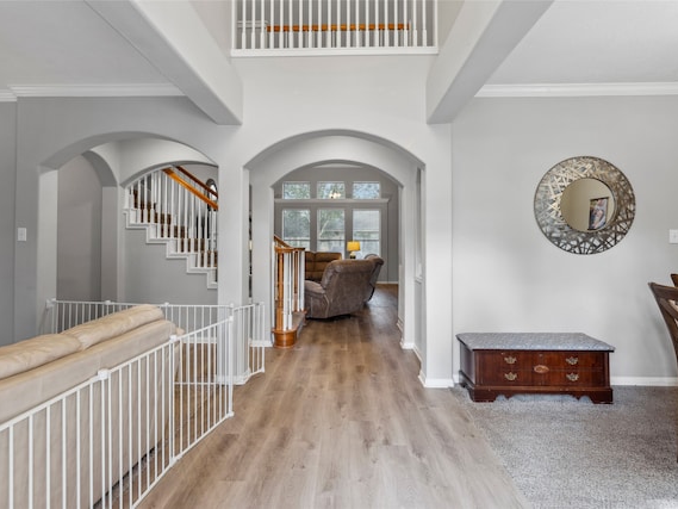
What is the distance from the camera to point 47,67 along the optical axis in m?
3.05

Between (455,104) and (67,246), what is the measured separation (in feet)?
15.2

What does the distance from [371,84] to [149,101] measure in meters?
1.98

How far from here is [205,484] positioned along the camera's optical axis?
1.88 m

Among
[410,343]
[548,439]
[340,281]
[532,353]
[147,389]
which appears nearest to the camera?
[147,389]

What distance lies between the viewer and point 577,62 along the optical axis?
297cm

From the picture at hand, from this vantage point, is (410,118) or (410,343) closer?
(410,118)

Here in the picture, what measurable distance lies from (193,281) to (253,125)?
250cm

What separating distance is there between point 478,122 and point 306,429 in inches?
115

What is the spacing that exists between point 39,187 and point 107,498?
2957 millimetres

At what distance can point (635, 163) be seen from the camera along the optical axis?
333 centimetres

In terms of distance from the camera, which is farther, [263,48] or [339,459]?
[263,48]

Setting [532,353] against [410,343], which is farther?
[410,343]

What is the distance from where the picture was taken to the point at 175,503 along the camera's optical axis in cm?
173

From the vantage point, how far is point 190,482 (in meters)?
1.89

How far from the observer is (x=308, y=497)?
70.5 inches

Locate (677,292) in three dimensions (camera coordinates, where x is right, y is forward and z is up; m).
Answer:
(1.68, 1.85, -0.19)

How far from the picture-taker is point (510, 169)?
3.37m

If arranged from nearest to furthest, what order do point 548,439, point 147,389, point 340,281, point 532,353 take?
point 147,389 → point 548,439 → point 532,353 → point 340,281

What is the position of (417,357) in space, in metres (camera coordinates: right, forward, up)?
(0.88, 4.16, -1.14)

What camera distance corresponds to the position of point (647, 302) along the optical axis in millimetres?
3310

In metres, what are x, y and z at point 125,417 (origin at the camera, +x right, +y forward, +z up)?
(-1.04, 1.82, -0.79)

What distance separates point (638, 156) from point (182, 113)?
161 inches
